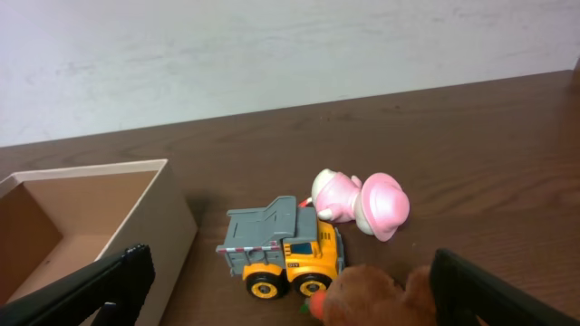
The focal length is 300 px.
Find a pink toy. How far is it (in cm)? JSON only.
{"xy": [372, 203], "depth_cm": 27.4}
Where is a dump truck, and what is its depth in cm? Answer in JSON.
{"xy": [281, 249], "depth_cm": 23.2}
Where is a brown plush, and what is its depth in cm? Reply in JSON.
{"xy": [367, 302], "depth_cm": 17.7}
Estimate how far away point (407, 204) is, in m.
0.280
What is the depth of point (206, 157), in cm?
49.1
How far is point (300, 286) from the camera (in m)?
0.239
